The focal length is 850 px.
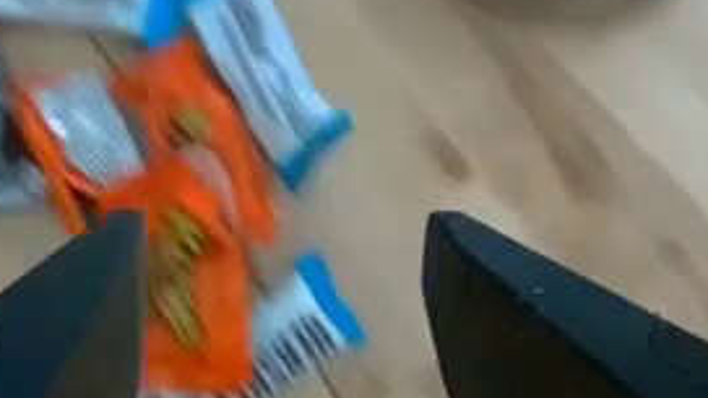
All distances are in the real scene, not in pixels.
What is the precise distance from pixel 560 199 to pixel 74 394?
10.42 inches

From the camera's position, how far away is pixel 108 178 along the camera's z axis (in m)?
0.276

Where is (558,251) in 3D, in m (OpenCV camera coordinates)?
(0.070, 0.017, 0.313)

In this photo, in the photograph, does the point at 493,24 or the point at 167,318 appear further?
the point at 493,24

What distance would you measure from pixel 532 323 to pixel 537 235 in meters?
0.236

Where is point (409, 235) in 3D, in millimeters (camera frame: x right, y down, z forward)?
(18, 12, 305)

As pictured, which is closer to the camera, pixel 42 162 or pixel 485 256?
pixel 485 256

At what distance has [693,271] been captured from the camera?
0.318 metres

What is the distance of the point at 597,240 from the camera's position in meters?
0.316

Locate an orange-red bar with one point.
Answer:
(193, 264)

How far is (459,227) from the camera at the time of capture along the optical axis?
0.336 feet

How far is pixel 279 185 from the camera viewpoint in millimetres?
298

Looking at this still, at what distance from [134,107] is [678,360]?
0.242 meters

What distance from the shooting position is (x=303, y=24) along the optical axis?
318 millimetres

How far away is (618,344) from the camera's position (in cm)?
7.5

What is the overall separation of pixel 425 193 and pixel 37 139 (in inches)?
5.37

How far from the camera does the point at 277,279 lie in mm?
294

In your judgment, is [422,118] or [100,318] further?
[422,118]
